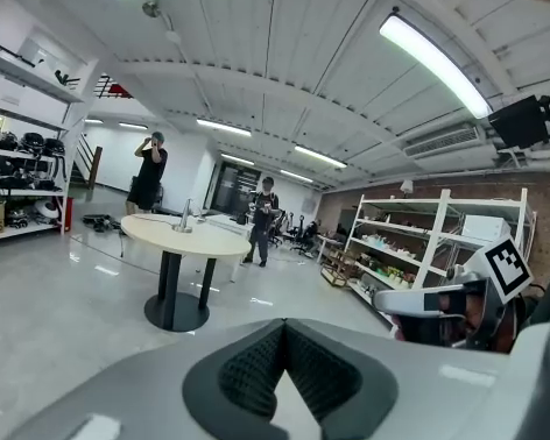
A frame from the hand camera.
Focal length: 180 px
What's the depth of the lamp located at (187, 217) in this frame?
About 1252 mm
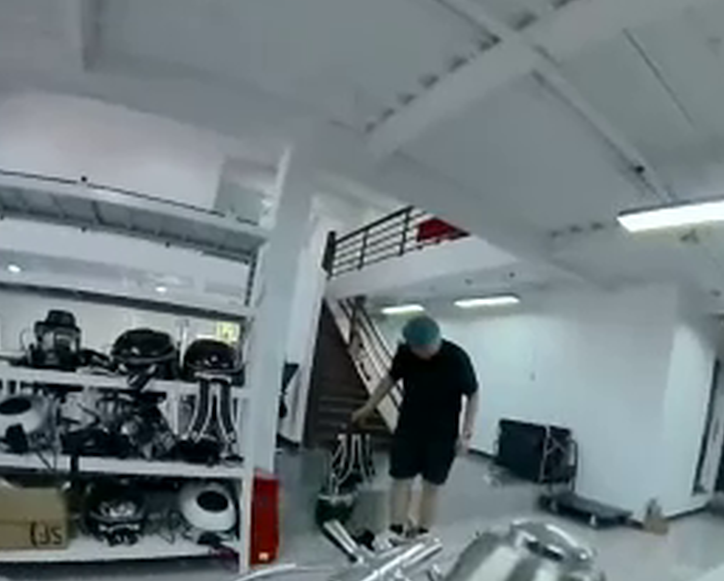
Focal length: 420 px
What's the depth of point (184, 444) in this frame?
About 2263 mm
